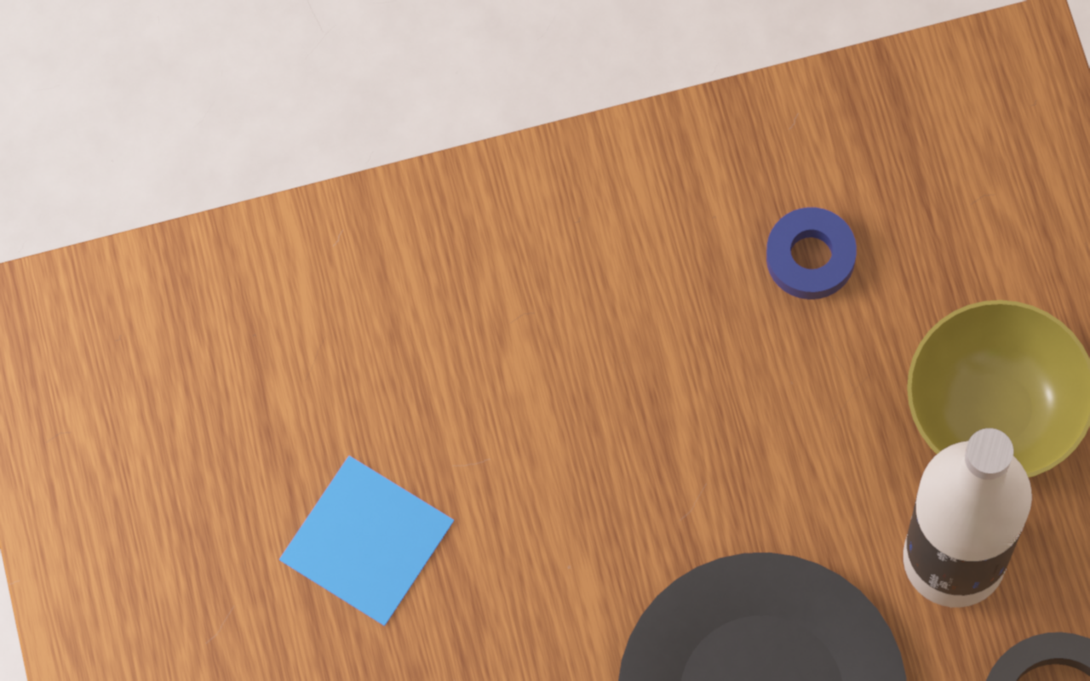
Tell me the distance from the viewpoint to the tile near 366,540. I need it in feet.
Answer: About 7.6 feet.
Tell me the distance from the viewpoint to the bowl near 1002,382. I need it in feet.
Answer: About 7.6 feet.
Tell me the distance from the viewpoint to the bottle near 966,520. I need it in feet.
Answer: About 6.8 feet.
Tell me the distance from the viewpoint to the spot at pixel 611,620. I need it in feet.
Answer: About 7.5 feet.
